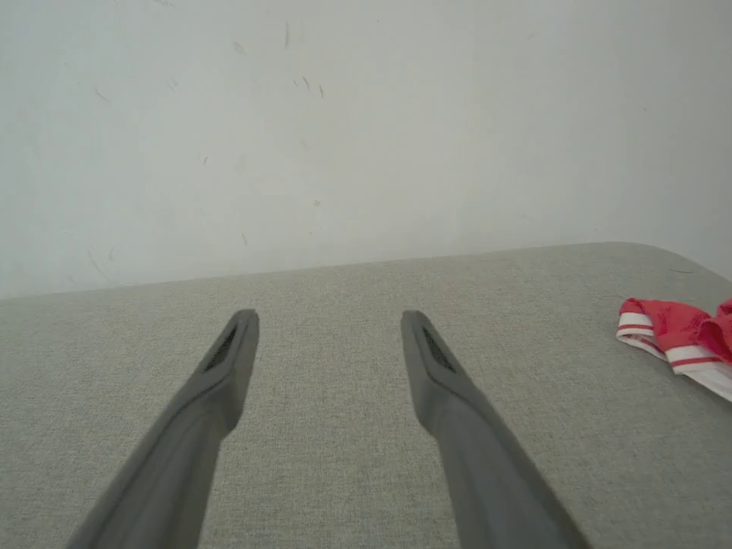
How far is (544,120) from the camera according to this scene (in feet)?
1.76

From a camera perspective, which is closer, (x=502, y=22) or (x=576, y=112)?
(x=502, y=22)

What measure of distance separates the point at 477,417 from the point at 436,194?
53.5cm

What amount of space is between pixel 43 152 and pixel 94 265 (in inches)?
7.63

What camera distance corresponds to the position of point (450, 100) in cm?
51.5

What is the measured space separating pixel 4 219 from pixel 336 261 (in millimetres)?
553

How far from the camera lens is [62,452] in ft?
0.73

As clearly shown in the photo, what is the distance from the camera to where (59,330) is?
14.13 inches

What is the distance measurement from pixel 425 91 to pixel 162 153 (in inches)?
15.05

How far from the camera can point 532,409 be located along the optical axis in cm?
24.9

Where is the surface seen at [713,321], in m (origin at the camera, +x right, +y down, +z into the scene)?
(0.214, 0.029, 0.244)

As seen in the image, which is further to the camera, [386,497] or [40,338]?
[40,338]

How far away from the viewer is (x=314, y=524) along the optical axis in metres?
0.19

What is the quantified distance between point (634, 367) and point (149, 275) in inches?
26.08

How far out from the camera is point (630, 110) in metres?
0.54

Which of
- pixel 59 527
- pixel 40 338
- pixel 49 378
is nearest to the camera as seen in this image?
pixel 59 527

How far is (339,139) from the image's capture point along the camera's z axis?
20.91 inches

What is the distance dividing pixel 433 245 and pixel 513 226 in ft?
0.42

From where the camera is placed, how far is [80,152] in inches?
20.14

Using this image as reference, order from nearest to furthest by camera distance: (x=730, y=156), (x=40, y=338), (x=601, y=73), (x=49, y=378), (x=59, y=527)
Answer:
(x=59, y=527)
(x=49, y=378)
(x=40, y=338)
(x=601, y=73)
(x=730, y=156)

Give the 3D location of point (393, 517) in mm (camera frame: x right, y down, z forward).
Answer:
(14, 124, 194)

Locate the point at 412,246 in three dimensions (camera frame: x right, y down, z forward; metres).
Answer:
(0.073, -0.045, 0.622)

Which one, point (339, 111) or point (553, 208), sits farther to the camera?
point (553, 208)
